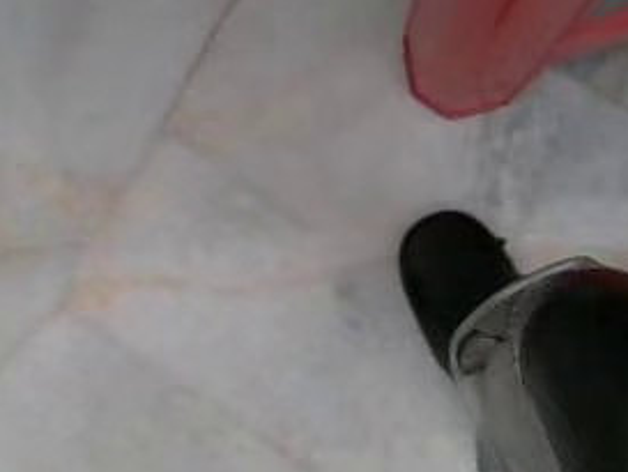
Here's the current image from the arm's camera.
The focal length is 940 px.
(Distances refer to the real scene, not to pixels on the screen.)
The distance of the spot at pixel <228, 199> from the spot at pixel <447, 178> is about 14.8 cm.
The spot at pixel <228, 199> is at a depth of 65.3 cm.
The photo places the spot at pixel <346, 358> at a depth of 64.7 cm.
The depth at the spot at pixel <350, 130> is 64.8 cm.
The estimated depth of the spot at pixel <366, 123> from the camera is 64.8 cm.
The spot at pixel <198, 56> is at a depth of 65.3 cm.
